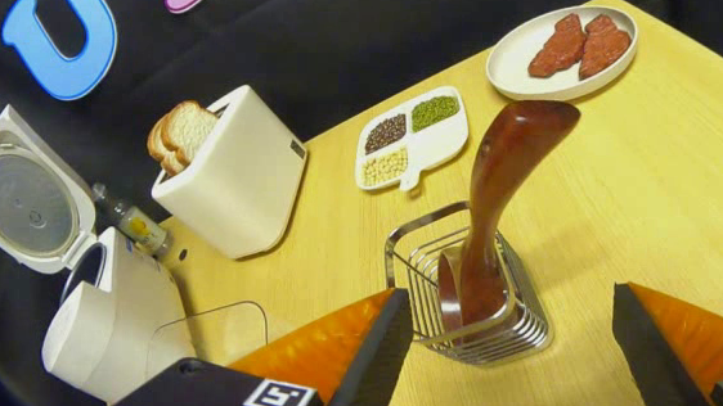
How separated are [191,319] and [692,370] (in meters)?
0.644

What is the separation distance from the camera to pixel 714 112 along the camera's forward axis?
261 millimetres

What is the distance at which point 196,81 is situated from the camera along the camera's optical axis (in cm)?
74.4

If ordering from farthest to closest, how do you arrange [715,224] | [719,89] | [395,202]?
[395,202] > [719,89] > [715,224]

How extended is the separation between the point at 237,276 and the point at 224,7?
503mm

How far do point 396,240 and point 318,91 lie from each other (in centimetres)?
55.0

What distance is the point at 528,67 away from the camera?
0.462 m

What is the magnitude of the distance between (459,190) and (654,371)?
34.1 cm

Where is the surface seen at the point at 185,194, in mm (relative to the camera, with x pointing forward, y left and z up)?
(492, 226, -1)

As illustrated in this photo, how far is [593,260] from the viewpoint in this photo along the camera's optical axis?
277 millimetres

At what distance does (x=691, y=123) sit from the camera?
0.274 metres

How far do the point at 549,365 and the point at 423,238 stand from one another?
5.49 inches

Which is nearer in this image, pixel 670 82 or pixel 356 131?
pixel 670 82

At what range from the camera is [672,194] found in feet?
0.845

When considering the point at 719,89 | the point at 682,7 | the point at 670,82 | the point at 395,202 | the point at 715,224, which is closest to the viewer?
the point at 715,224

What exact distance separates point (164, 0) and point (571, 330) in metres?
0.818

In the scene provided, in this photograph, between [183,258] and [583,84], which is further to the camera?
[183,258]

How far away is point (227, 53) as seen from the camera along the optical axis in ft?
2.312

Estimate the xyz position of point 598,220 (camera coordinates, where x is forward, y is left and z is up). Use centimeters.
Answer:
(29.3, -18.6, -2.3)

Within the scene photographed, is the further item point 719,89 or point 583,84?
point 583,84

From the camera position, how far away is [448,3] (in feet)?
2.088

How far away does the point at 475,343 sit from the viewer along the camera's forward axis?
0.235 m

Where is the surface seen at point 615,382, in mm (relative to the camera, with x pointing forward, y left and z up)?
(212, -146, -146)
